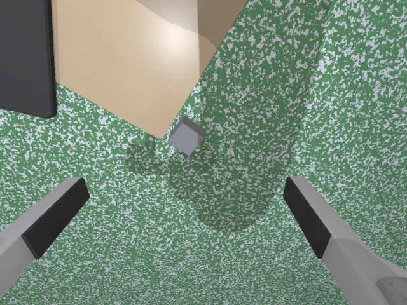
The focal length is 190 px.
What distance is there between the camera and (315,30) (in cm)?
18.7

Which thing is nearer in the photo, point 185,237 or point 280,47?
point 280,47

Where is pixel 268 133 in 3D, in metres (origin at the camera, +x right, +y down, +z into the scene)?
(0.079, -0.023, 0.233)

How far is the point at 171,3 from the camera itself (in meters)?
0.172

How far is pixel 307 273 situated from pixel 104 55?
0.478 metres

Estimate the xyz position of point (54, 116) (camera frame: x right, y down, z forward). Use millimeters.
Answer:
(-167, -40, 212)

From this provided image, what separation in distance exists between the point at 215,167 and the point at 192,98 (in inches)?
3.72

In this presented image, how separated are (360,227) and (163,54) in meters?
0.394

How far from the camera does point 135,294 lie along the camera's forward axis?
369mm

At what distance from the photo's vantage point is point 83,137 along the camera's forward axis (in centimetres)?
22.4

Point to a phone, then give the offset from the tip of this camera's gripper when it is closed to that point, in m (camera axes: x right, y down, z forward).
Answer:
[27,58], offset (-0.157, -0.106, 0.084)

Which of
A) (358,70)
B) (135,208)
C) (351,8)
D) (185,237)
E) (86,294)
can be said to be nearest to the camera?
(351,8)

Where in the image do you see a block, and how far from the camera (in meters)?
[186, 136], 0.196 meters

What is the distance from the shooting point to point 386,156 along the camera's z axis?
25.5cm

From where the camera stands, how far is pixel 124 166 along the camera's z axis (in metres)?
0.244

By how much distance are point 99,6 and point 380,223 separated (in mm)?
481

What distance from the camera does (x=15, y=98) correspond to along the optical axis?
193 millimetres

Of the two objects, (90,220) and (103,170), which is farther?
(90,220)

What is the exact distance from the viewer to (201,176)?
25.5cm
